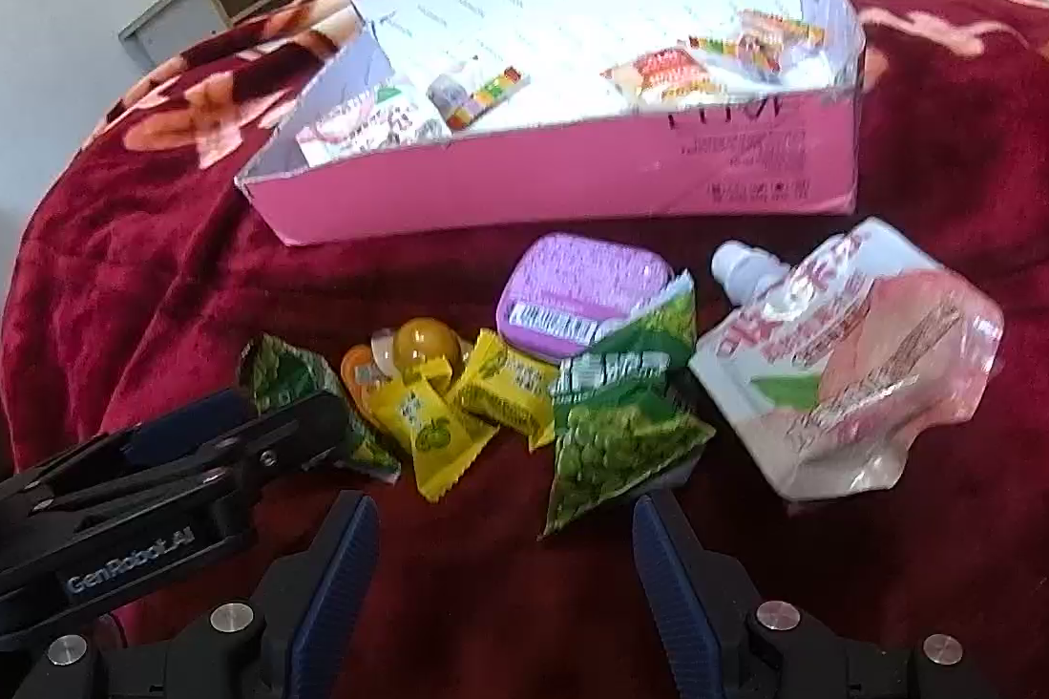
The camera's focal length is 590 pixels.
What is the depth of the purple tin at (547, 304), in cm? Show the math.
Physical span ≈ 5.5 cm
Opposite edges: (501, 336), (631, 247)
Apparent span = √((631 − 501)² + (336 − 247)²) = 158 px
Distance = focal length × physical span ÷ apparent span = 590 × 5.5 ÷ 158 = 20.5 cm
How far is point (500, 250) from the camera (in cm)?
23.7
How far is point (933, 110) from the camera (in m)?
0.18
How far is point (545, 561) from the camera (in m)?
0.16
